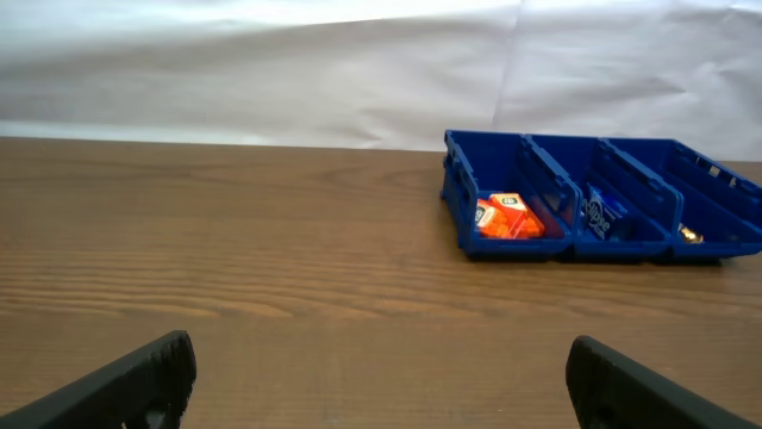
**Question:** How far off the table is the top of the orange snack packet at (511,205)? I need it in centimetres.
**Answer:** about 4.2 centimetres

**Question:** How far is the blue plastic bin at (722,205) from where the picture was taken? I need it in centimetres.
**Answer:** about 40.4 centimetres

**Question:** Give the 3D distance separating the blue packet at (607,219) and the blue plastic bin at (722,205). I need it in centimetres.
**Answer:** about 12.5 centimetres

